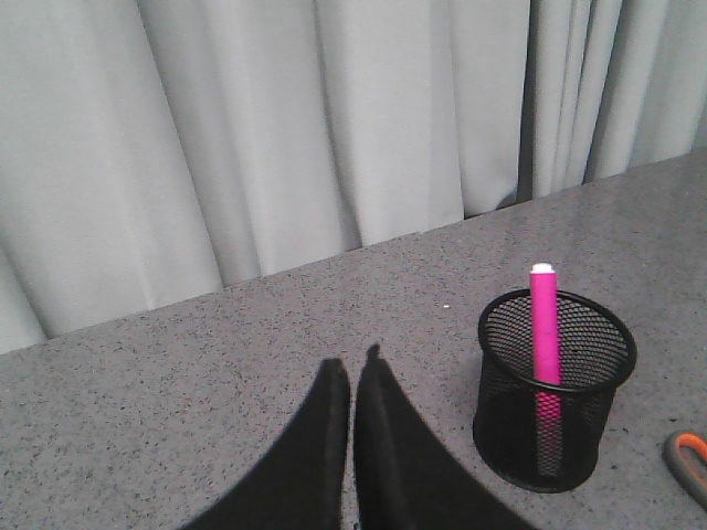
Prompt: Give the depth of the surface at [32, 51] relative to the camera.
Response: Approximately 39.8 centimetres.

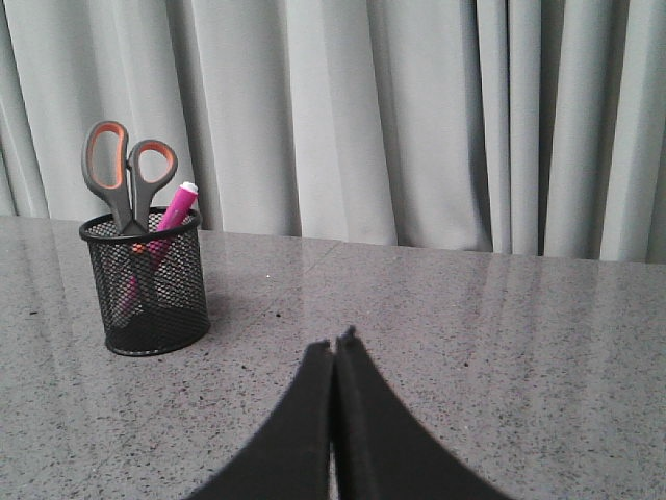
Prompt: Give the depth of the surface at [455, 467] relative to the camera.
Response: Approximately 6.6 centimetres.

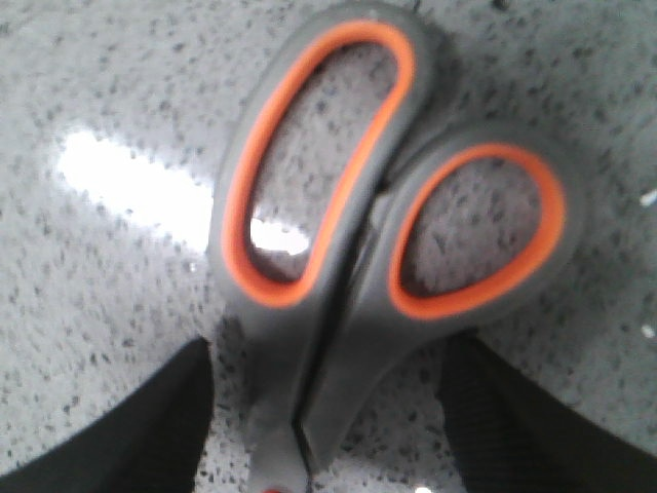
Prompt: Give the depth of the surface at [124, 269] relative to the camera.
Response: Approximately 12.8 centimetres.

